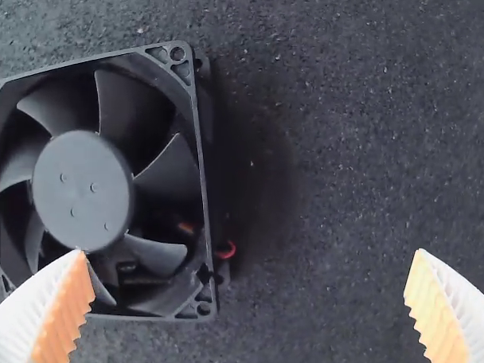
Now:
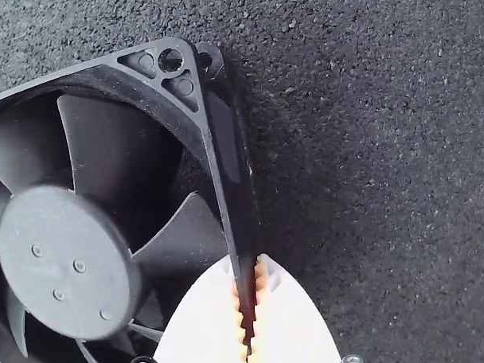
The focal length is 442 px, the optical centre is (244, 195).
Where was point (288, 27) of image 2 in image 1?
[275, 59]
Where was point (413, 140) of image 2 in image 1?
[368, 135]
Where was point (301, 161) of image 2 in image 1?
[288, 154]
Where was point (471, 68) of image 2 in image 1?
[411, 79]
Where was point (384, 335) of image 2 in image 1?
[361, 288]
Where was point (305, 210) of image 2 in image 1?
[293, 190]
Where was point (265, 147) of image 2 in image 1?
[262, 145]
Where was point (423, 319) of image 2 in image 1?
[391, 274]
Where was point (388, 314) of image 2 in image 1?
[362, 269]
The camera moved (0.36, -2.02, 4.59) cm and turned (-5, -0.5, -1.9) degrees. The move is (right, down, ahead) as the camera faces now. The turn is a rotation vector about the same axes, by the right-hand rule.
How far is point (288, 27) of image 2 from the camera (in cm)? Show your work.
Match in image 1: (275, 59)
Lens distortion: too large to triangulate
Estimated depth ≈ 10.8 cm
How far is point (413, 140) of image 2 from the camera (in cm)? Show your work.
Match in image 1: (368, 135)
Lens distortion: too large to triangulate
Estimated depth ≈ 11.1 cm
